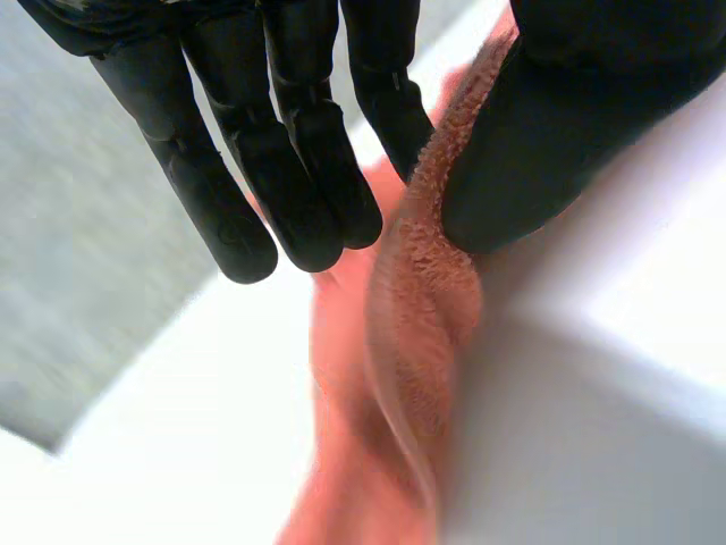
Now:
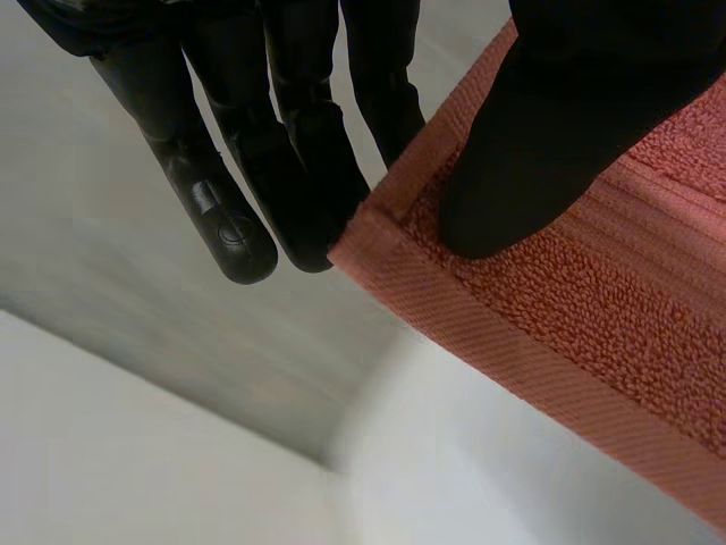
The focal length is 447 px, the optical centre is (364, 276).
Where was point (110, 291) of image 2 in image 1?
out of view
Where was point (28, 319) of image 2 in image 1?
out of view
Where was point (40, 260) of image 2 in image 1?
out of view
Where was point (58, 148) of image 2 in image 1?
out of view
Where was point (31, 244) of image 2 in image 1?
out of view
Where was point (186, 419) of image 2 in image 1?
out of view
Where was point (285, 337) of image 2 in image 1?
[75, 356]
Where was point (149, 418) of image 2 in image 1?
out of view
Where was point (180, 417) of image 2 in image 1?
out of view
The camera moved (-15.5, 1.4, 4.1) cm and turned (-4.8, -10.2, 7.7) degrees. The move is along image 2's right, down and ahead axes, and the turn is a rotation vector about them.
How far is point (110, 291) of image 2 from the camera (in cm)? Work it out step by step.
Same point in image 1: out of view, so can't triangulate
Depth by eye ≈ 55.8 cm
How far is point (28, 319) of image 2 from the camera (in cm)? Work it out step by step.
Same point in image 1: out of view, so can't triangulate
Depth by eye ≈ 54.4 cm
